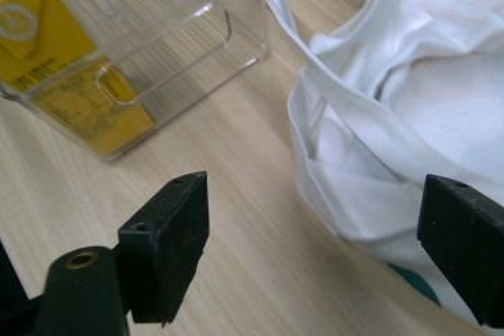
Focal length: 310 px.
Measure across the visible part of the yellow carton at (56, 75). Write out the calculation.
True size ~ 3.9 cm
Endpoints: (28, 98), (93, 45)
Size in the image = sqrt((93 - 28)**2 + (98 - 45)**2) = 84 px
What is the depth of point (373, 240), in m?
0.13
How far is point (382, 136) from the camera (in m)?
0.16
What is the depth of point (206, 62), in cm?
24.4
